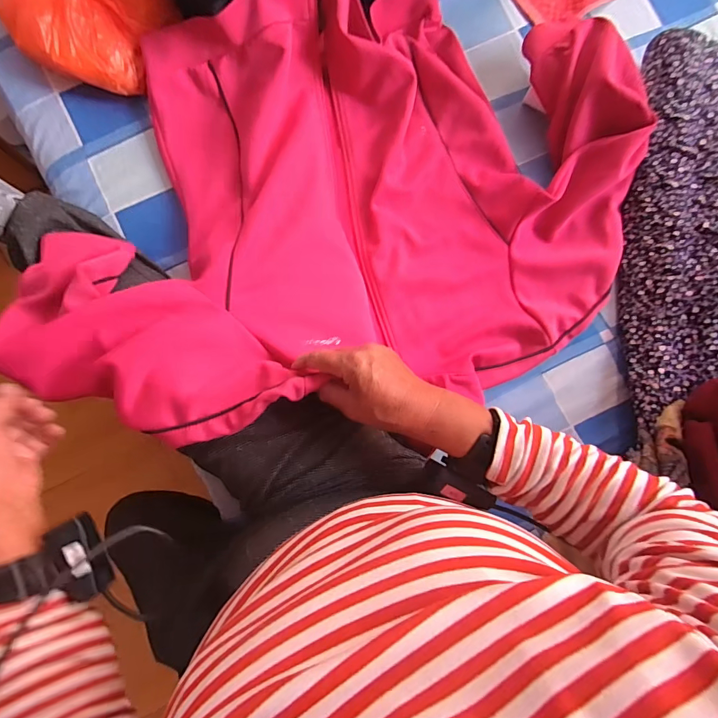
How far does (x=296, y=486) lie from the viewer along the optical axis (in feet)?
1.338

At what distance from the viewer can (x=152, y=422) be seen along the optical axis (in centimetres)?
39.6

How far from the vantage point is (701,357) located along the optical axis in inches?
21.43

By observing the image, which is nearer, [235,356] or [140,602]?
[235,356]

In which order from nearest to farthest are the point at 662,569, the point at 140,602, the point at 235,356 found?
the point at 662,569 < the point at 235,356 < the point at 140,602

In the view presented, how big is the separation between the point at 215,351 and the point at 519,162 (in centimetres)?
54.7

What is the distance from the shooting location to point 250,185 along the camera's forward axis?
1.752 ft

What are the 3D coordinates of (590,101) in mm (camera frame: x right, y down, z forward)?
(311, -345, 557)

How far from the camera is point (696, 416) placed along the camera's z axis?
1.664 feet

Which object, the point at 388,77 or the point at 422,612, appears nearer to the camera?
the point at 422,612

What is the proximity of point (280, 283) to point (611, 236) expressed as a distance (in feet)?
1.572

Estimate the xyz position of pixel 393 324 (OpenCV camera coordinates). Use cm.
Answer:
(4.9, -4.7, 57.5)

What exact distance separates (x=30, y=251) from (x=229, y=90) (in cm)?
33.5

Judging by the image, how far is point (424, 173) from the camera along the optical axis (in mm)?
603

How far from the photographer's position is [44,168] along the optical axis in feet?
1.878

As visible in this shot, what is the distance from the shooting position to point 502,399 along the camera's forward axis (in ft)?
1.914

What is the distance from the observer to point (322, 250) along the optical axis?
518 mm

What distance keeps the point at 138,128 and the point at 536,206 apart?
572mm

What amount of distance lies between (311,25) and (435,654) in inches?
28.42

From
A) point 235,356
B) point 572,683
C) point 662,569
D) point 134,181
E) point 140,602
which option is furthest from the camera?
point 134,181

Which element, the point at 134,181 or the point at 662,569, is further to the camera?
the point at 134,181

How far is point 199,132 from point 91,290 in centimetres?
27.9

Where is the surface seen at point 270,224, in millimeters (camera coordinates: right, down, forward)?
(-112, -168, 507)
